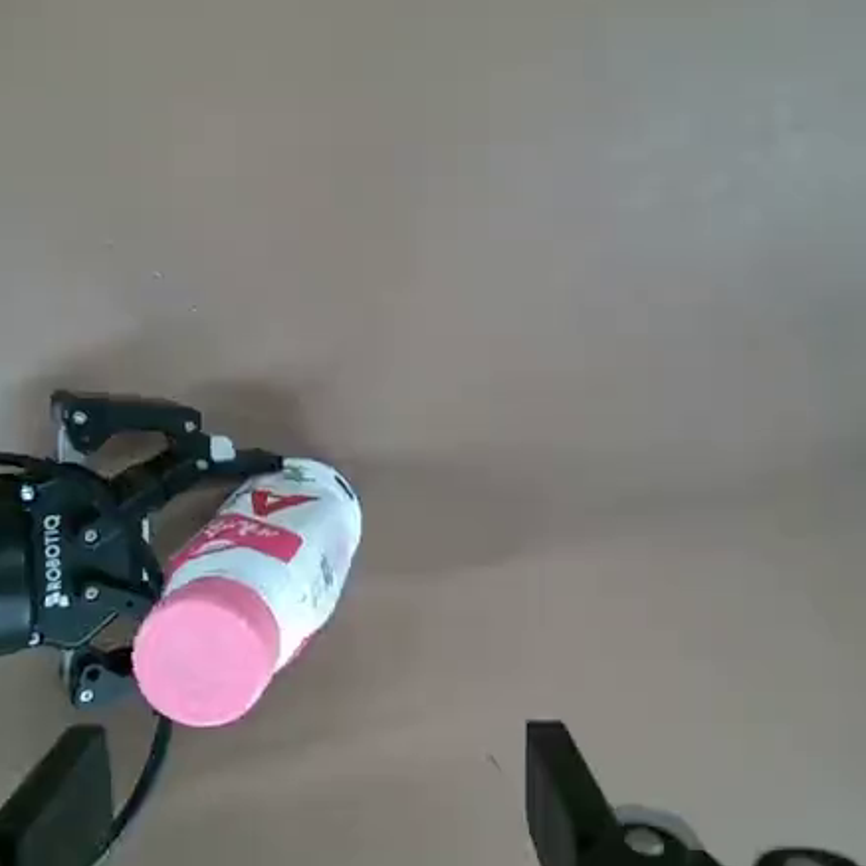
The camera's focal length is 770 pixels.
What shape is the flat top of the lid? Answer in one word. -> Round
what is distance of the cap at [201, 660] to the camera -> 21cm
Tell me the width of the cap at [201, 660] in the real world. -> 4cm
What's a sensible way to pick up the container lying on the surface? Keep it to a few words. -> Grip gently around its middle
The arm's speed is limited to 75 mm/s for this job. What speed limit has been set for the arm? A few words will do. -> 75 mm/s
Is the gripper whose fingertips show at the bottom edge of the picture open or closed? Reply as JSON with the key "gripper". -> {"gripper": "open"}
